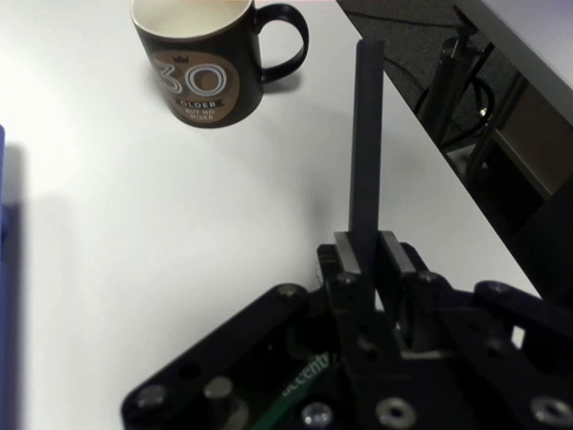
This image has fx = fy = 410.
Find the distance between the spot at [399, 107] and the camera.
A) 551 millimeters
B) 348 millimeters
B)
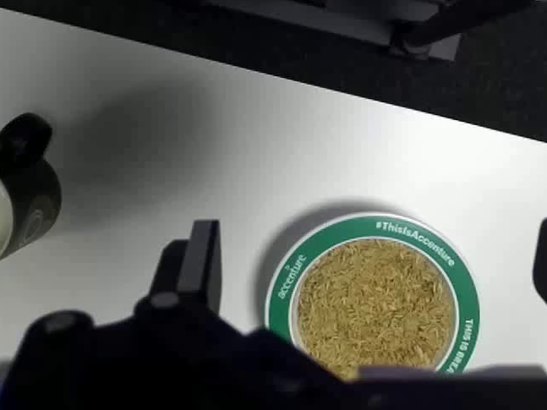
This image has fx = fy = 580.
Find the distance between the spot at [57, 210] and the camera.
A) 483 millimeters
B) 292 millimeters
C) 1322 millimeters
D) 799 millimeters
A)
